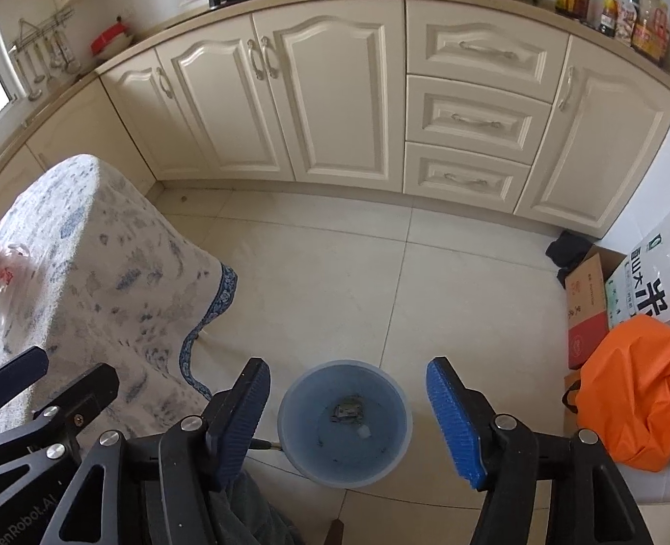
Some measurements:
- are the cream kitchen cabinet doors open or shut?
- all shut
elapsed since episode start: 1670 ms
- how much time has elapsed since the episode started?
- 1670 ms have elapsed since the episode started.
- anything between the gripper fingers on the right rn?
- nothing gripped
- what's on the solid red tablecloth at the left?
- The cloth at the left isn't solid red, it's white with a blue-grey floral pattern.
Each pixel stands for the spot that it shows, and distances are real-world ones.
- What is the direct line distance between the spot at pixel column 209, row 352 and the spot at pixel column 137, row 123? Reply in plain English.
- Approximately 40.3 inches.
